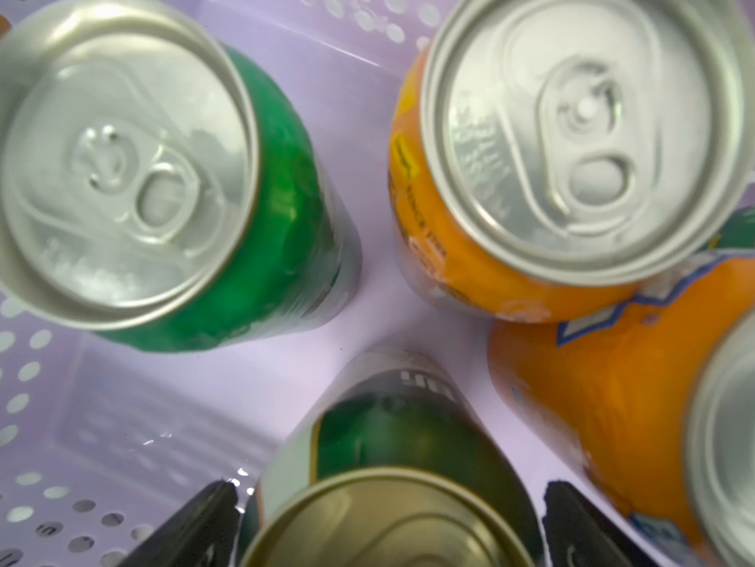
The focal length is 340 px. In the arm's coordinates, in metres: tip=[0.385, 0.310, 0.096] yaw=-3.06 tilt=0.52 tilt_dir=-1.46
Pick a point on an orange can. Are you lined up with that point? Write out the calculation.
Orange can: at (567, 172)
Where the gripper would land: (393, 499)
Error right in the image ≈ 0.031 m
Error up in the image ≈ 0.070 m
Image right, in the arm's axes = (cos(yaw), sin(yaw)) = (cos(-3.06), sin(-3.06)) = (-0.997, -0.082)
Image up, in the arm's axes = (-sin(yaw), cos(yaw)) = (0.082, -0.997)
Move = error right · image right + error up · image up = 0.031 · (-0.997, -0.082) + 0.070 · (0.082, -0.997) = (-0.025, -0.072) m
Goal = tip + move = (0.385, 0.310) + (-0.025, -0.072) = (0.360, 0.238) m
Distance to move = √((-0.025)² + (-0.072)²) = 0.076 m
Lined up (within 0.02 m)? 0.076 ≥ 0.02, so no
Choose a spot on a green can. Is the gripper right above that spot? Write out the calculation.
Green can: at (157, 219)
Where the gripper would land: (393, 499)
Error right in the image ≈ -0.041 m
Error up in the image ≈ 0.063 m
Image right, in the arm's axes = (cos(yaw), sin(yaw)) = (cos(-3.06), sin(-3.06)) = (-0.997, -0.082)
Image up, in the arm's axes = (-sin(yaw), cos(yaw)) = (0.082, -0.997)
Move = error right · image right + error up · image up = -0.041 · (-0.997, -0.082) + 0.063 · (0.082, -0.997) = (0.046, -0.059) m
Goal = tip + move = (0.385, 0.310) + (0.046, -0.059) = (0.431, 0.251) m
Distance to move = √(0.046² + (-0.059)²) = 0.075 m
Lined up (within 0.02 m)? 0.075 ≥ 0.02, so no
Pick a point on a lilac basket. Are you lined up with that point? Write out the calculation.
Lilac basket: at (73, 435)
Where the gripper would land: (393, 499)
Error right in the image ≈ -0.168 m
Error up in the image ≈ -0.009 m, after correcting for the viewing angle (in raw pixels, the point is above the landing spot)
Image right, in the arm's axes = (cos(yaw), sin(yaw)) = (cos(-3.06), sin(-3.06)) = (-0.997, -0.082)
Image up, in the arm's axes = (-sin(yaw), cos(yaw)) = (0.082, -0.997)
Move = error right · image right + error up · image up = -0.168 · (-0.997, -0.082) + (-0.009) · (0.082, -0.997) = (0.167, 0.023) m
Goal = tip + move = (0.385, 0.310) + (0.167, 0.023) = (0.552, 0.333) m
Distance to move = √(0.167² + 0.023²) = 0.169 m
Lined up (within 0.02 m)? 0.169 ≥ 0.02, so no
